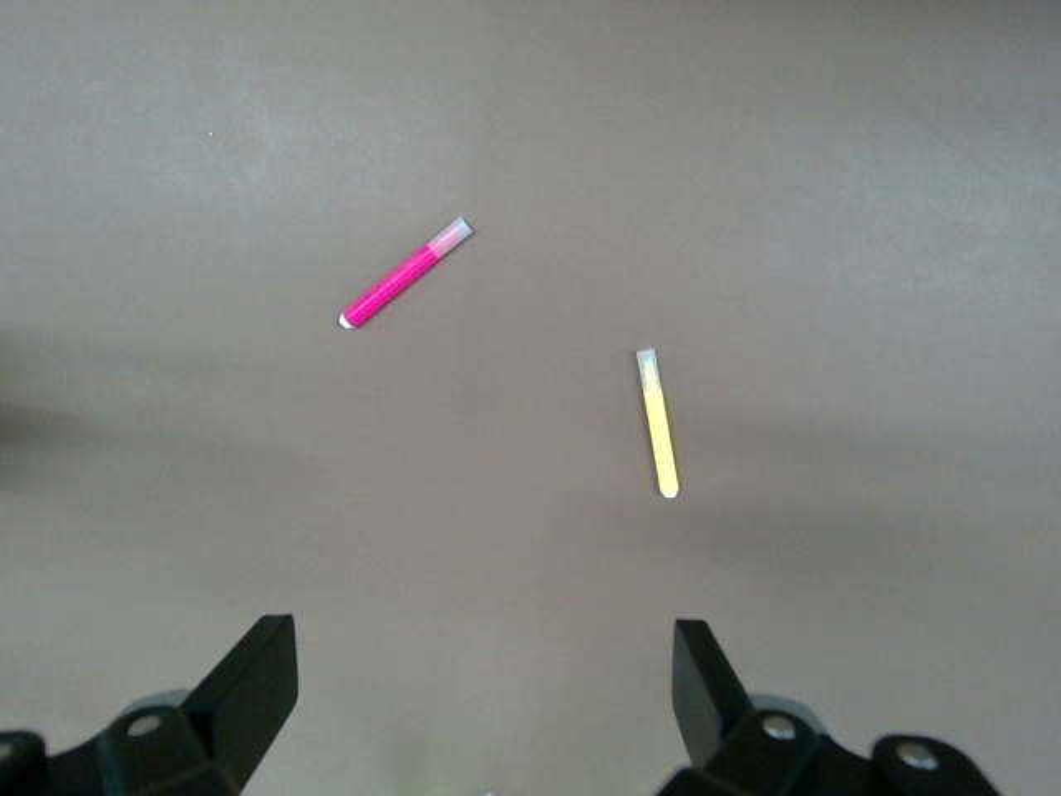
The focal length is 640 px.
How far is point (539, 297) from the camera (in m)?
0.539
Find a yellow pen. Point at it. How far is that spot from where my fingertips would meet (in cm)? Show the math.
Where the fingertips would meet: pixel (492, 634), depth ≈ 16.4 cm
Yellow pen: pixel (647, 357), depth ≈ 54.4 cm
Ahead = object depth − fingertip depth = 54.4 − 16.4 = 38.0 cm
Right of the fingertips ≈ 10.6 cm
Down from the fingertips ≈ -9.6 cm
Straight-line distance = √(ahead² + right² + down²) = √(38.0² + 10.6² + (-9.6)²) = 40.6 cm
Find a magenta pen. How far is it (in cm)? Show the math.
Location: (415, 266)
Edges: (342, 326), (467, 222)
Size in pixels = √((467 − 342)² + (326 − 222)²) = 163 px
Actual size ≈ 13.5 cm
Distance = focal length × actual size ÷ size in pixels = 640 × 13.5 ÷ 163 = 53.0 cm
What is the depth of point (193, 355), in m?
0.554
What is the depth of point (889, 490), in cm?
56.9
